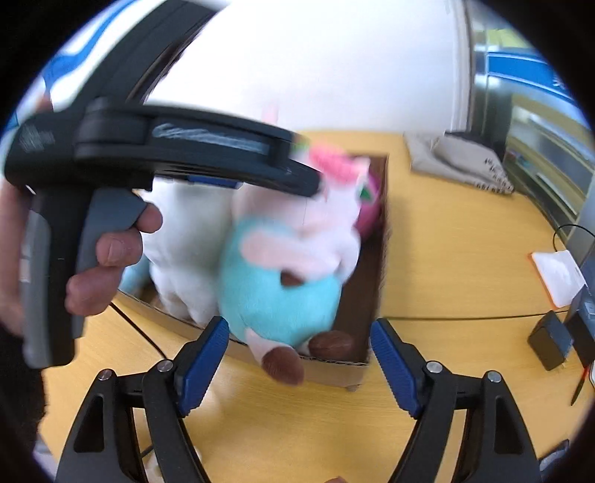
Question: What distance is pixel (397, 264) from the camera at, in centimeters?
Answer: Roughly 28.9 centimeters.

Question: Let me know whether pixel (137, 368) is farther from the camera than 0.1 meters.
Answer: Yes.

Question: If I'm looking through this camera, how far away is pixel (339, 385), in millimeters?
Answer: Roughly 185 millimeters.

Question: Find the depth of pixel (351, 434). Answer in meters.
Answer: Roughly 0.154 meters.

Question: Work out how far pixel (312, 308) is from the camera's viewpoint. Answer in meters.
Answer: Roughly 0.148 meters.

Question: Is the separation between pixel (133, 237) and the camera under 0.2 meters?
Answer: Yes.

